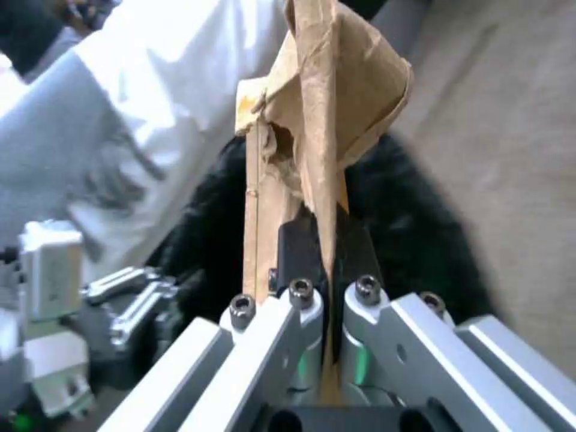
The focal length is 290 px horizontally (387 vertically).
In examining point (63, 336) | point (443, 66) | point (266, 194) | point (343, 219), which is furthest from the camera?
point (443, 66)

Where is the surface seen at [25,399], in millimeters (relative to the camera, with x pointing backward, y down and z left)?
(-178, 84, 161)

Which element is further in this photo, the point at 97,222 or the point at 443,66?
the point at 443,66

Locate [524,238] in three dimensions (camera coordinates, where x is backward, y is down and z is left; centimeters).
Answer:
(-44.3, 2.5, -36.2)

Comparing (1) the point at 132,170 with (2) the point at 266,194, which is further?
(1) the point at 132,170

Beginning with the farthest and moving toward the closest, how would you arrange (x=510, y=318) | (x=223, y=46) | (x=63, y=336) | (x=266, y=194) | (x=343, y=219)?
1. (x=223, y=46)
2. (x=510, y=318)
3. (x=63, y=336)
4. (x=266, y=194)
5. (x=343, y=219)

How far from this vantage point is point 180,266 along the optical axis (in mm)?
251

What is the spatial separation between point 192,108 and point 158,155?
0.289ft

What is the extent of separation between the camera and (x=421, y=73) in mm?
870

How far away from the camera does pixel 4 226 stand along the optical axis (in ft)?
1.371

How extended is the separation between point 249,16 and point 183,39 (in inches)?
4.96

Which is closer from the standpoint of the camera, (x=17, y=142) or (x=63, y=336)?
(x=63, y=336)

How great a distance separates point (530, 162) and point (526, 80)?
0.201 meters

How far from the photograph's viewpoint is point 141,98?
0.475 m

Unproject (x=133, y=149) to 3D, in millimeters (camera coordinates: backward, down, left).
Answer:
(-476, -83, 254)

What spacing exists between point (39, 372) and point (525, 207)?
616 mm

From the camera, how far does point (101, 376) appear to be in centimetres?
19.6

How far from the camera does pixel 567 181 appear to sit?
0.453m

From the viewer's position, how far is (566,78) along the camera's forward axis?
0.560 meters

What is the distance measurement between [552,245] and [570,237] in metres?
0.021

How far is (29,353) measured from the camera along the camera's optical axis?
17.9cm

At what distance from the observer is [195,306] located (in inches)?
9.79

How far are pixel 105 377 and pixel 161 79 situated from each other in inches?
15.54
